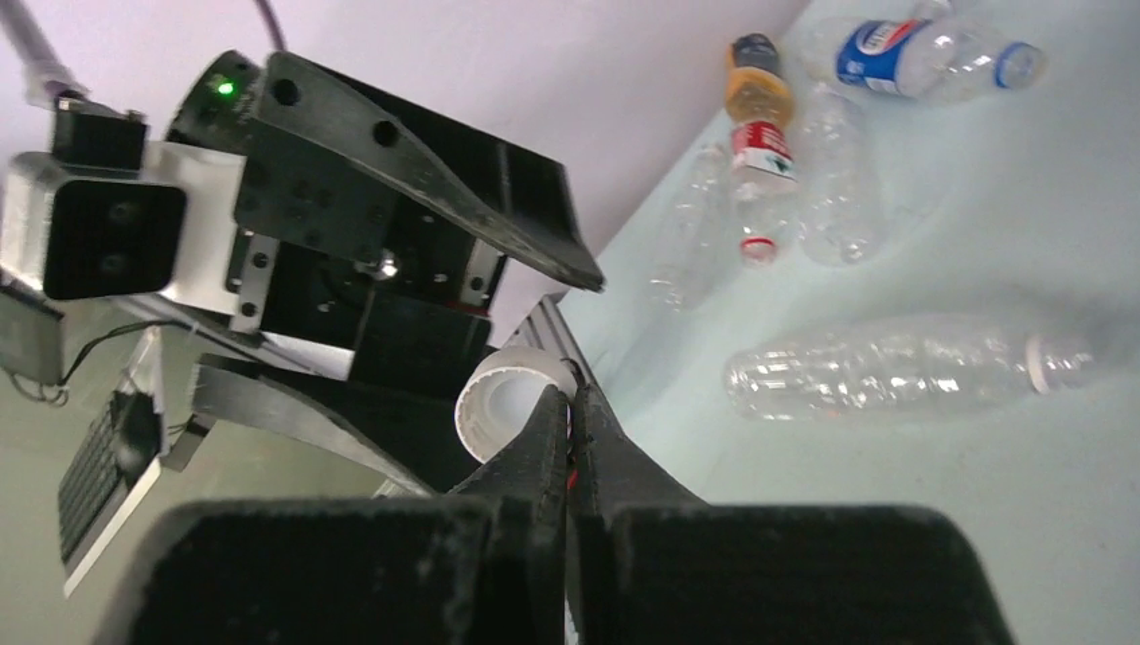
[request] Depth of the bottle at <932, 363> from the viewer? (Unit: m) Format: JSON
[reply] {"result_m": 0.375}
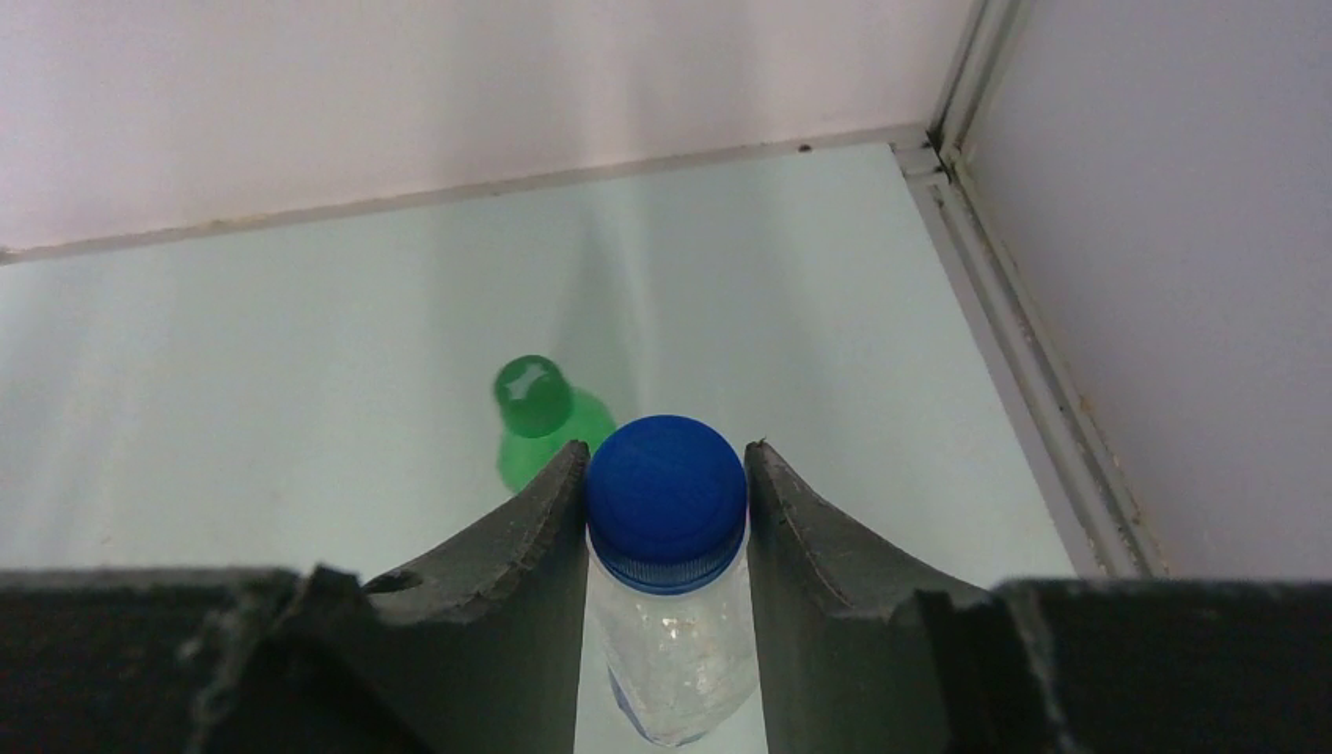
[request] Depth of the blue cap from the viewer? (Unit: m) Format: JSON
[reply] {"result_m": 0.120}
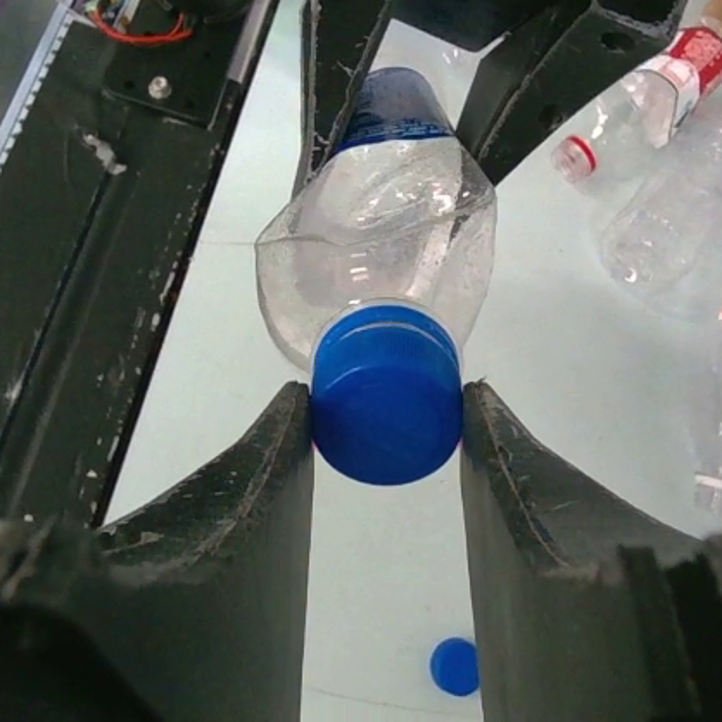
[request] Depth of the blue cap at <387, 368> from the viewer? (Unit: m) Format: JSON
[reply] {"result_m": 0.134}
